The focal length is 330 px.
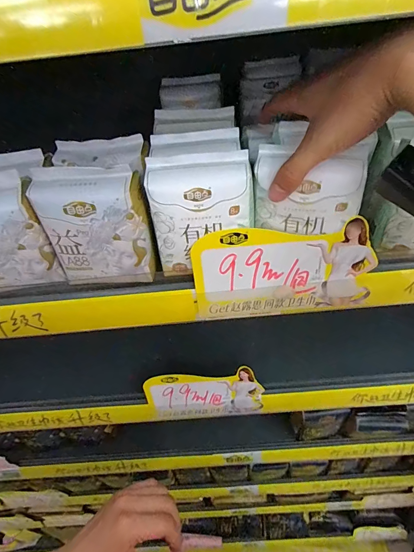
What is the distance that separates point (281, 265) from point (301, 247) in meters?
0.026

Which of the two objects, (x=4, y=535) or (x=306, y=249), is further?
(x=4, y=535)

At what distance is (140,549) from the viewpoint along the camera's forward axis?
0.334 metres

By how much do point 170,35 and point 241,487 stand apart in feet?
3.072

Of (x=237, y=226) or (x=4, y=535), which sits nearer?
(x=237, y=226)

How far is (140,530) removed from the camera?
0.341m

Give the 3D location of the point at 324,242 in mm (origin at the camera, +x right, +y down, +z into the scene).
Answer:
(110, -32, 311)

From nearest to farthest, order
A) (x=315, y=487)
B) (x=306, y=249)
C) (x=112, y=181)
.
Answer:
1. (x=112, y=181)
2. (x=306, y=249)
3. (x=315, y=487)

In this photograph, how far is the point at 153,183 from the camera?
285mm

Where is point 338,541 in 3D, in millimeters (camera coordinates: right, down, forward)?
(458, 922, 1160)

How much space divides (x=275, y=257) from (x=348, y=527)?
3.997 ft

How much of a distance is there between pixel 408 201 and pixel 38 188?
0.972 ft

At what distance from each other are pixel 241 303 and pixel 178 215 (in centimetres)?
11.4

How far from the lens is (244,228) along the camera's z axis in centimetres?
30.4

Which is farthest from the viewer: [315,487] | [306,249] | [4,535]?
[4,535]

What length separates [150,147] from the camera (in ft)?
1.096

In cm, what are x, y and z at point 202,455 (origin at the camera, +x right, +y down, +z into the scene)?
(-1.0, 36.7, 68.3)

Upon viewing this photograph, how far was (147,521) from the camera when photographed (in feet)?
1.139

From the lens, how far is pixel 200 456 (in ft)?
2.248

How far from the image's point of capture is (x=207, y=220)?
0.298 m

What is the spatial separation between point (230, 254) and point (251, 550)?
136.7cm

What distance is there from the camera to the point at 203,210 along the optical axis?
29.2cm

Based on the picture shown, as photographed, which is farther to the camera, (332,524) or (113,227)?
(332,524)
